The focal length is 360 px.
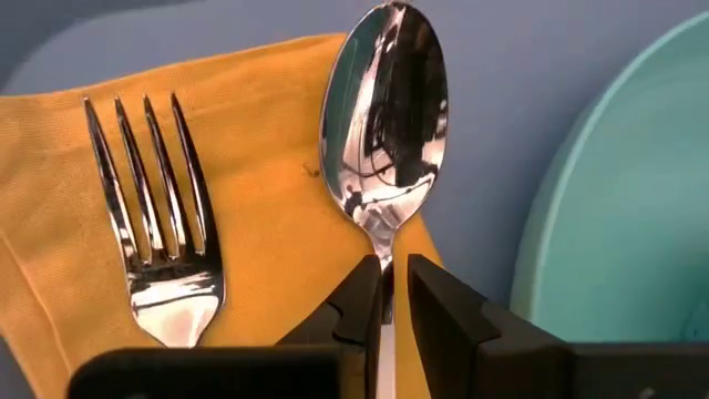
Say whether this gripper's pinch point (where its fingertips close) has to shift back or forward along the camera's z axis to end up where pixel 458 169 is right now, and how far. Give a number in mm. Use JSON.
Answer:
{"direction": "forward", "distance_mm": 24}

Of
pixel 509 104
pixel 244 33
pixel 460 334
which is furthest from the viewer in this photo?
pixel 509 104

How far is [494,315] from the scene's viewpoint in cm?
6.7

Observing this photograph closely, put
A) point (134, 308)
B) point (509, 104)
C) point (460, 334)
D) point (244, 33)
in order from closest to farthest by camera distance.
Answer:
point (460, 334)
point (134, 308)
point (244, 33)
point (509, 104)

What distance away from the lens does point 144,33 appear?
11.0cm

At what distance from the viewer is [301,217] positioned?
11.3 cm

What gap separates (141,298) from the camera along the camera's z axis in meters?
0.098

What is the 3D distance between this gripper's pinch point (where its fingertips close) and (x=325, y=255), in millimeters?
21

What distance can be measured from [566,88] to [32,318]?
19.4 centimetres

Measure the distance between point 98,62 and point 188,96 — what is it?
0.031 meters

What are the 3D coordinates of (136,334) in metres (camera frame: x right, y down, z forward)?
(-0.061, 0.036, 0.099)

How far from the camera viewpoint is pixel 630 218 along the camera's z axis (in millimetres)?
147

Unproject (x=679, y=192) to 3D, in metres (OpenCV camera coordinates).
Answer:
(0.139, -0.005, 0.154)

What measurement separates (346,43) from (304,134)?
3.0cm

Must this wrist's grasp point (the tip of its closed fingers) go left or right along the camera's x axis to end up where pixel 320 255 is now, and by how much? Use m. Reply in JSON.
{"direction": "left", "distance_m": 0.022}

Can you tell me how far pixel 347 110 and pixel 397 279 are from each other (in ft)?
0.186

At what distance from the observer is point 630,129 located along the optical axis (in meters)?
0.147

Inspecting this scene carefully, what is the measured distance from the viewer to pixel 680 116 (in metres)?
0.153

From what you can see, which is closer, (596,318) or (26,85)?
(26,85)

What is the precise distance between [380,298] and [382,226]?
0.031m

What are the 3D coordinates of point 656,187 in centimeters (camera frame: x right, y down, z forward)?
(12.7, -0.7, 15.1)

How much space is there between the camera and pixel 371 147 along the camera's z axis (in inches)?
4.33

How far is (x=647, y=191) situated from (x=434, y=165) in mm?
104

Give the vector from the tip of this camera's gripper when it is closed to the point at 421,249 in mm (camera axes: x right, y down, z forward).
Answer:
(12, -3, 14)

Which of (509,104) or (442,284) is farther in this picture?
(509,104)

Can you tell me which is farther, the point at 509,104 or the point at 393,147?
the point at 509,104

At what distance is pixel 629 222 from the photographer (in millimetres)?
147
